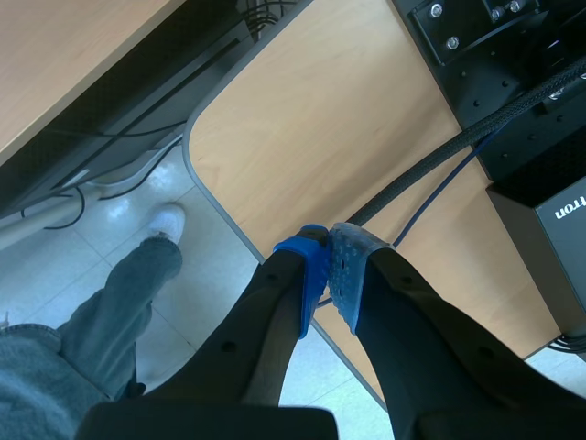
1. Judging from the image, how far is the spot at pixel (168, 303) from the spot at pixel (37, 27) (mm)? Roughly is fine.
961
2. Is the spot at pixel (37, 27) nearer to the point the photo was taken from than the spot at pixel (332, 363)? True or false?
true
3. Quick one: depth of the spot at pixel (518, 189) (mm)? Roughly is fine.
332
4. i need the depth for the spot at pixel (316, 27)
(Unit: mm) Roughly is fine.
312
5. What is the true 3D distance from the spot at pixel (332, 363) to the spot at pixel (400, 177) (mm)? Roughly is fine.
1058
